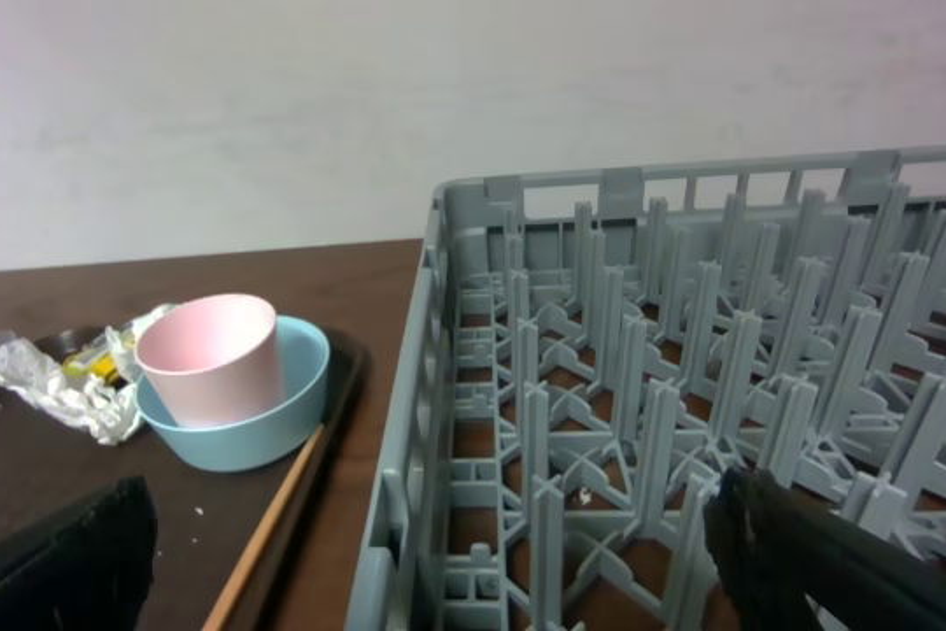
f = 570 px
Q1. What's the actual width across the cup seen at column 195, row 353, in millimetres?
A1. 66 mm, roughly.

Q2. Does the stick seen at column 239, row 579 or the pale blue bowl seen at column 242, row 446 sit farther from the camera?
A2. Probably the pale blue bowl.

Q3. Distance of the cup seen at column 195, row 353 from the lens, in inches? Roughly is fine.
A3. The camera is 13 in from the cup seen at column 195, row 353.

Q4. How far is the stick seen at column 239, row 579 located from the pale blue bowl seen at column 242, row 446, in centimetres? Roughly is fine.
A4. approx 7 cm

